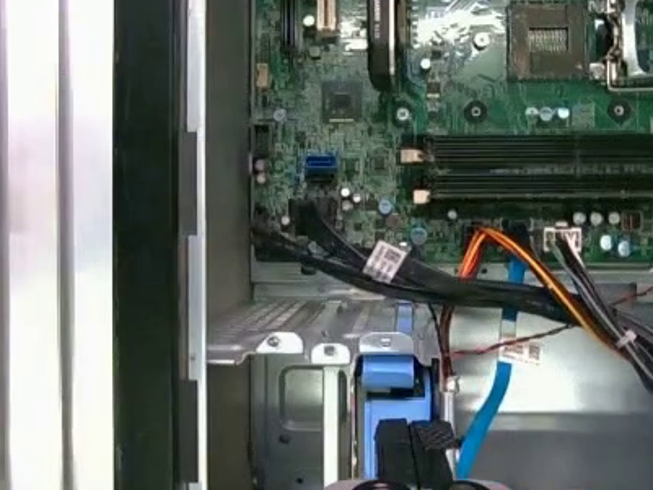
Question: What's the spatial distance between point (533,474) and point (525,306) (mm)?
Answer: about 128 millimetres

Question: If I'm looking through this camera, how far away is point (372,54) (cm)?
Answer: about 27.6 centimetres

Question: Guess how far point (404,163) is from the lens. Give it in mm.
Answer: about 329 millimetres

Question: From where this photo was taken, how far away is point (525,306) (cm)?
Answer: about 28.7 centimetres

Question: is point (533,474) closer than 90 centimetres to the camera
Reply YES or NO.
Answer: YES

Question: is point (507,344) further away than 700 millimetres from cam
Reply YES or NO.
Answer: NO

